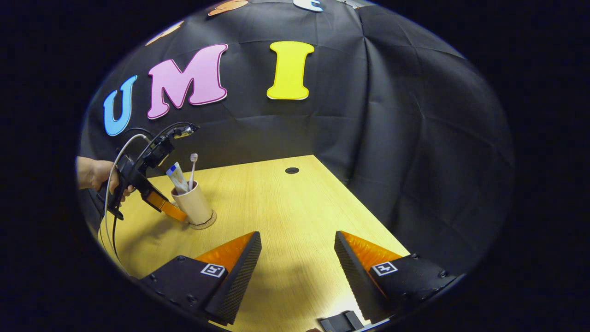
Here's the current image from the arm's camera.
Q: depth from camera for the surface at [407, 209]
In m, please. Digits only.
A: 0.497
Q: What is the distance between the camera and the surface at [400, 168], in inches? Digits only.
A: 20.4
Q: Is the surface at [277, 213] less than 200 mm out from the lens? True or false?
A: False
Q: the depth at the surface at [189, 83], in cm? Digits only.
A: 35.2
